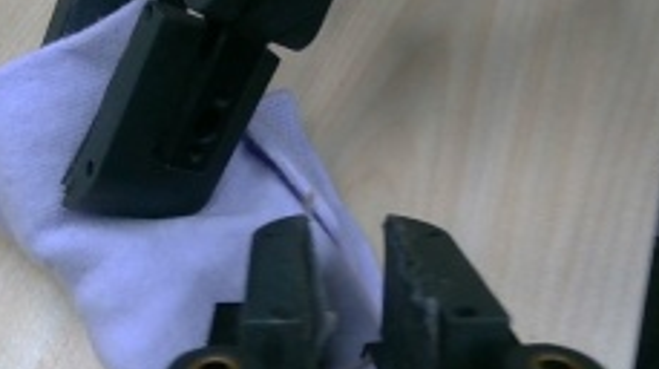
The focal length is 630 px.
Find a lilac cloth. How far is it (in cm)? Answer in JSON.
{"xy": [151, 272], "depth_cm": 10.1}
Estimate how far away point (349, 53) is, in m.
0.161
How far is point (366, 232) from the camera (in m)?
0.131
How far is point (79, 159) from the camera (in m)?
0.113
